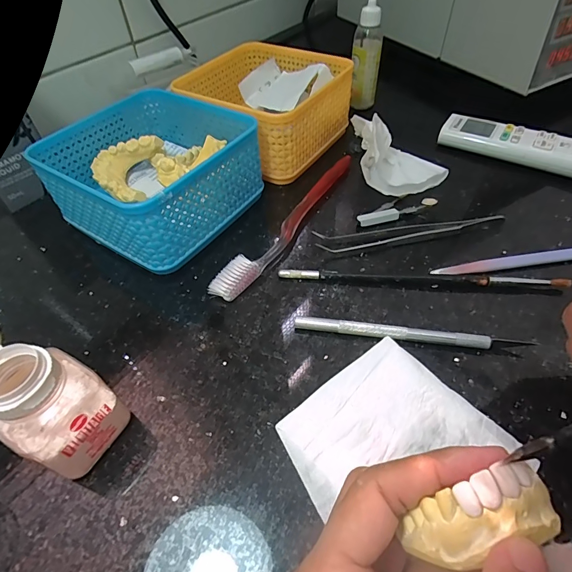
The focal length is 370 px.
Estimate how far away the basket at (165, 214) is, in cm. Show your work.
Opposite edges: (76, 228), (252, 116)
Real span across the line of sight ≈ 16.7 cm
Span in pixels = √((252 - 76)² + (228 - 116)²) = 209 px
Depth = focal length × real span / span in pixels = 370 × 16.7 / 209 = 29.6 cm
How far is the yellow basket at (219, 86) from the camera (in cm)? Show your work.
Opposite edges: (205, 62), (312, 164)
Real span across the line of sight ≈ 14.2 cm
Span in pixels = √((312 - 205)² + (164 - 62)²) = 148 px
Depth = focal length × real span / span in pixels = 370 × 14.2 / 148 = 35.5 cm
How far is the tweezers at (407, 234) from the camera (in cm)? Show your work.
Opposite edges: (311, 234), (504, 219)
Real span across the line of sight ≈ 14.7 cm
Span in pixels = √((504 - 311)² + (234 - 219)²) = 194 px
Depth = focal length × real span / span in pixels = 370 × 14.7 / 194 = 28.0 cm
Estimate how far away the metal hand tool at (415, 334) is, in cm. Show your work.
Opposite edges: (295, 318), (536, 344)
Real span across the line of sight ≈ 14.7 cm
Span in pixels = √((536 - 295)² + (344 - 318)²) = 242 px
Depth = focal length × real span / span in pixels = 370 × 14.7 / 242 = 22.5 cm
